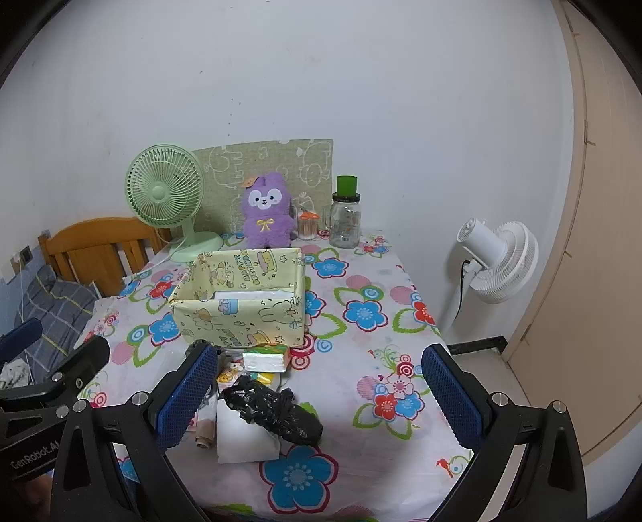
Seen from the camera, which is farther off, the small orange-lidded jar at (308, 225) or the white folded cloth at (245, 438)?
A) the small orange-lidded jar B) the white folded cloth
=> A
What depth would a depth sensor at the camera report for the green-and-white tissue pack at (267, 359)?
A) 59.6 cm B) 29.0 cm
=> B
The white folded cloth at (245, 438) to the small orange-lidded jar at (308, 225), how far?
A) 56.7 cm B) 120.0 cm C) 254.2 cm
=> A
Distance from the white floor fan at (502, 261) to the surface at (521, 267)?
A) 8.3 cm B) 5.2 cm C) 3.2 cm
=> A
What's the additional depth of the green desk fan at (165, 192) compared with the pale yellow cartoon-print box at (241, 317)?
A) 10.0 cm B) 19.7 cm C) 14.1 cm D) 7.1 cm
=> C
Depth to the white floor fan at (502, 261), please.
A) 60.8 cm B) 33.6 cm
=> A
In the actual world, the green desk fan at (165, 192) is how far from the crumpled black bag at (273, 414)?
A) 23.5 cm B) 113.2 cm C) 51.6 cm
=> C
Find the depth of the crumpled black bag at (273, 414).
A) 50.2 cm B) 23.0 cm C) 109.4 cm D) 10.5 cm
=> B
